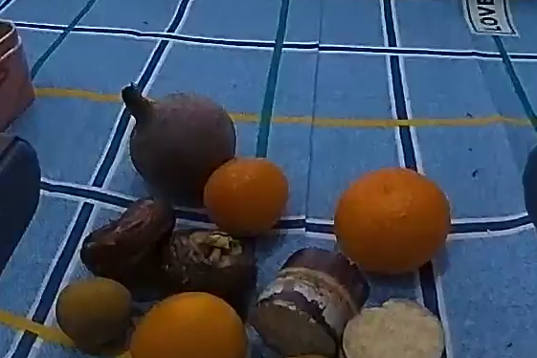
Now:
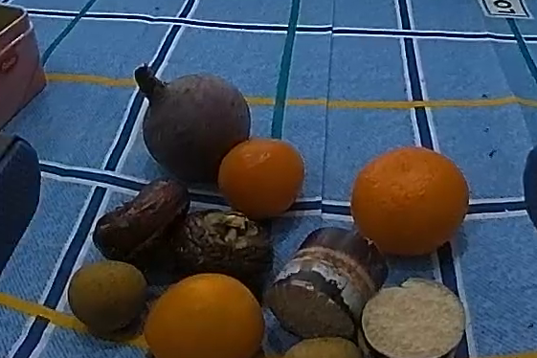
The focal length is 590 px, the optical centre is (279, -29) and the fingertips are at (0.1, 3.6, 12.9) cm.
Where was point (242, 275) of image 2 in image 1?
[226, 293]
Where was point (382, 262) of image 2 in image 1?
[363, 282]
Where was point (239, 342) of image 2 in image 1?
out of view
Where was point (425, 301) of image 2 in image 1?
[405, 320]
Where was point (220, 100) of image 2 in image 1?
[205, 119]
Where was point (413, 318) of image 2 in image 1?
[392, 337]
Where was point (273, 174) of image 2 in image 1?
[257, 194]
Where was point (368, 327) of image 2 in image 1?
[348, 347]
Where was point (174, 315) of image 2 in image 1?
[160, 331]
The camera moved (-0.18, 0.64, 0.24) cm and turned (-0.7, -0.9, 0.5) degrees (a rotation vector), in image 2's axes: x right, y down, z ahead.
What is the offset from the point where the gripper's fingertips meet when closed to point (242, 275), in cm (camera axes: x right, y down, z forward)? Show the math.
Match in image 1: (226, 293)
Lens distortion: too large to triangulate
Estimated depth: about 19.0 cm
Right of the camera: about -1.3 cm
Down from the camera: about 10.8 cm
Offset = (right, down, depth) - fingertips = (-1.3, 10.8, 19.0) - (0.1, 3.6, 12.9) = (-1.4, 7.2, 6.1) cm
Between the fingers? no
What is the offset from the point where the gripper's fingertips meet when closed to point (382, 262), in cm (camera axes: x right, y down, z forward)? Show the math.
Match in image 1: (363, 282)
Lens distortion: too large to triangulate
Estimated depth: about 18.6 cm
Right of the camera: about 3.6 cm
Down from the camera: about 10.2 cm
Offset = (right, down, depth) - fingertips = (3.6, 10.2, 18.6) - (0.1, 3.6, 12.9) = (3.5, 6.6, 5.7) cm
Between the fingers? no
